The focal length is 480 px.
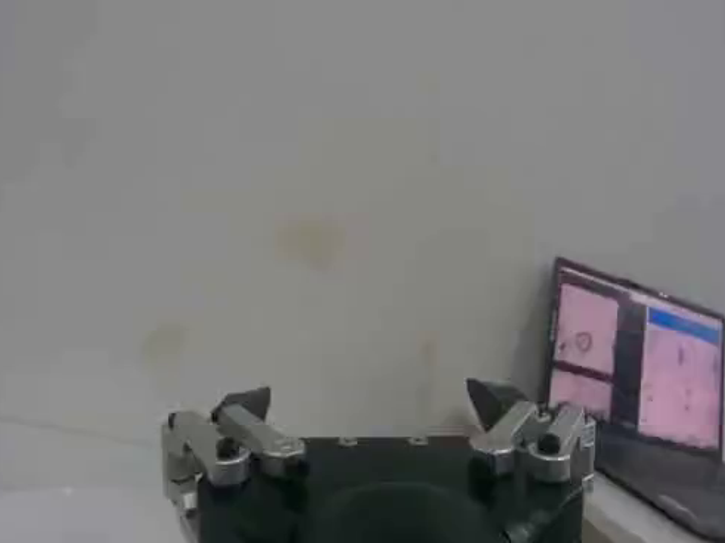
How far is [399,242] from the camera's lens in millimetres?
681

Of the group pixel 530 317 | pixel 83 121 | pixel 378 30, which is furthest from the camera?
pixel 530 317

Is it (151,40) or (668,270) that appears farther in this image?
(668,270)

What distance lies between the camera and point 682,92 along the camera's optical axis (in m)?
0.784

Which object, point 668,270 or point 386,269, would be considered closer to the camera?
point 386,269

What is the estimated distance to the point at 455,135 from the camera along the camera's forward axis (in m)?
0.687

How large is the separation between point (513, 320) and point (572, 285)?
0.101 meters

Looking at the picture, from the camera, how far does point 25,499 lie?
0.414m

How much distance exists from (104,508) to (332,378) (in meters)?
0.316

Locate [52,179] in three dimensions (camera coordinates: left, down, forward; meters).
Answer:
(0.373, -0.111, 0.564)

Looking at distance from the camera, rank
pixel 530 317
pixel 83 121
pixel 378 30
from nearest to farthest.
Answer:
pixel 83 121 < pixel 378 30 < pixel 530 317

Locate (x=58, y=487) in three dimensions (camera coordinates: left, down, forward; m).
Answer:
(0.309, 0.219, 0.472)

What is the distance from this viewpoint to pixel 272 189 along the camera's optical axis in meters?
0.630

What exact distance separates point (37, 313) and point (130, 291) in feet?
0.363

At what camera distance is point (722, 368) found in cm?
79.8

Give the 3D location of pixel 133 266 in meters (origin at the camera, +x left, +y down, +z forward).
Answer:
(0.288, -0.006, 0.595)

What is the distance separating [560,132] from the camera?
731 millimetres

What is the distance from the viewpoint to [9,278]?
0.561 metres

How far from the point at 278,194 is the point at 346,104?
0.494 ft

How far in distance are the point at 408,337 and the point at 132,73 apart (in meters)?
0.497

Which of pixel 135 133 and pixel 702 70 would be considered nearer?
pixel 135 133

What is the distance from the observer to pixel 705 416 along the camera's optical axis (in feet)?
2.513

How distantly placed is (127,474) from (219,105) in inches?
17.93
